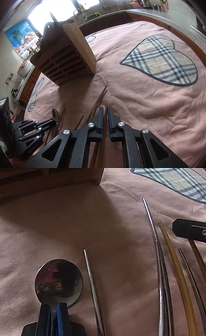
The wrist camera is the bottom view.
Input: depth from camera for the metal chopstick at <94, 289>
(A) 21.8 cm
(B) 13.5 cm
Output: B
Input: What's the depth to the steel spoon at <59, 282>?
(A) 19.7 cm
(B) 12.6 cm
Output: B
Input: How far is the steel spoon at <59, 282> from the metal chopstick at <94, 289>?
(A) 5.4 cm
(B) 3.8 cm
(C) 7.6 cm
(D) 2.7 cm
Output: D
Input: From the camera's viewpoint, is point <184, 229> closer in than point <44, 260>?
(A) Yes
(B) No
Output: B
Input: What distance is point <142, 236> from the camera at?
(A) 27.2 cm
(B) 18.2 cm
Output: B
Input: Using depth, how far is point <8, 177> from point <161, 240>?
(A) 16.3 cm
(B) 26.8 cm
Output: A
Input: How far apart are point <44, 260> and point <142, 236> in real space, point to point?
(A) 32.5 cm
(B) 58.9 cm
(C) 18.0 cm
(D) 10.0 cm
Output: D
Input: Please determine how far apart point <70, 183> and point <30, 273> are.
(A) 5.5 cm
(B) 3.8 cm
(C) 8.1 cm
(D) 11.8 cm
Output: D
